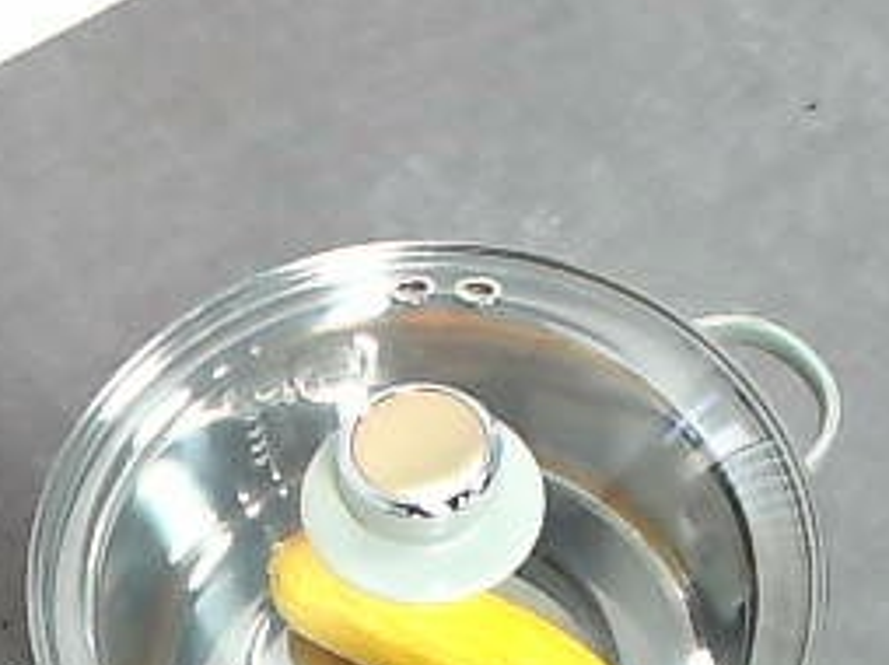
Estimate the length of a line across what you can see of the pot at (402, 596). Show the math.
True span ≈ 24.0 cm
Endpoints: (28, 563), (816, 633)
Apparent span = sqrt((816 - 28)^2 + (633 - 563)^2) = 791 px
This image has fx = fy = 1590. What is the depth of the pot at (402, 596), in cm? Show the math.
Depth = focal length * true span / apparent span = 1590 * 24.0 / 791 = 48.2 cm
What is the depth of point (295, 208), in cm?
75.5
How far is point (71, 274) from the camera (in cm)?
74.0
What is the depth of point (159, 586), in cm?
52.2
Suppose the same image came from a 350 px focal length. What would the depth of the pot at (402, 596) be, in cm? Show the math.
Depth = focal length * true span / apparent span = 350 * 24.0 / 791 = 10.6 cm
